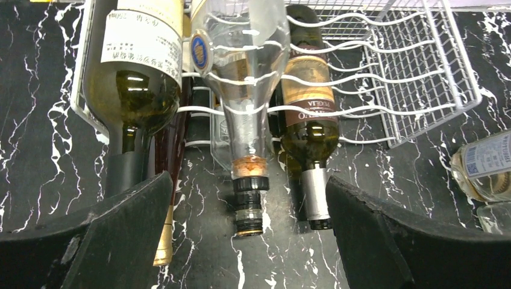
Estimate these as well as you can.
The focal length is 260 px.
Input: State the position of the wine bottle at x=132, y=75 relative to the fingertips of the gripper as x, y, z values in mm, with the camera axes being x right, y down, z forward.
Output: [-84, -70, 40]
